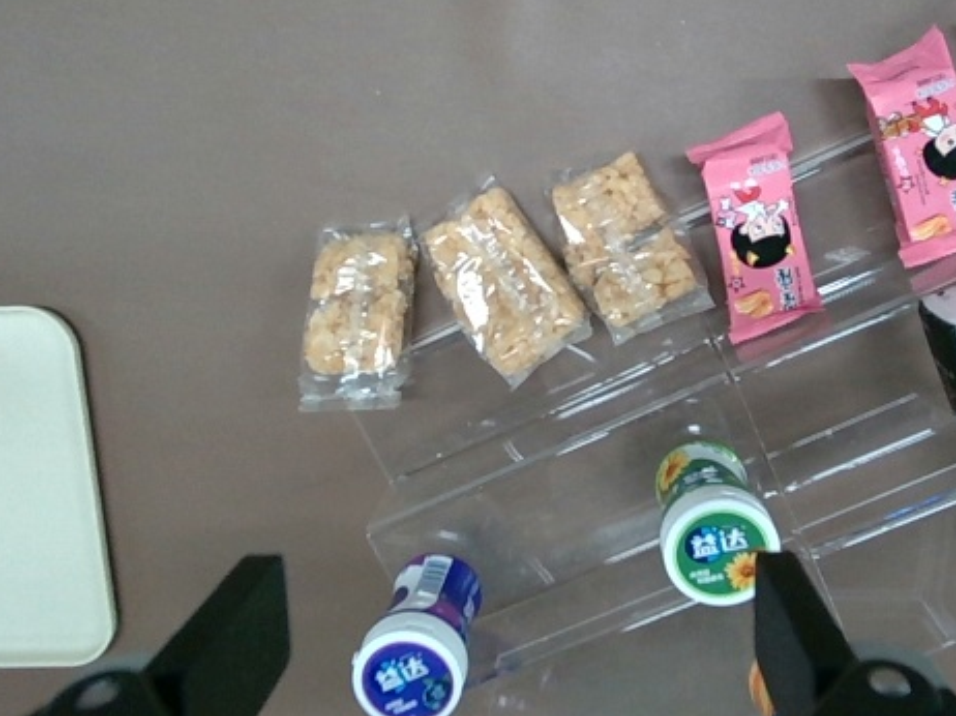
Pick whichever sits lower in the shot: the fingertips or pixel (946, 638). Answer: pixel (946, 638)
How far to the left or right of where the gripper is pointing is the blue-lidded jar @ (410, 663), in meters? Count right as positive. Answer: -0.073
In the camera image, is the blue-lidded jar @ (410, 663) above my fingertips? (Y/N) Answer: N
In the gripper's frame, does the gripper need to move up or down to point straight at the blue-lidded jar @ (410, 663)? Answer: down
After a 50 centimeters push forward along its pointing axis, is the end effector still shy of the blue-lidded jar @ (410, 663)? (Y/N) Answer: N
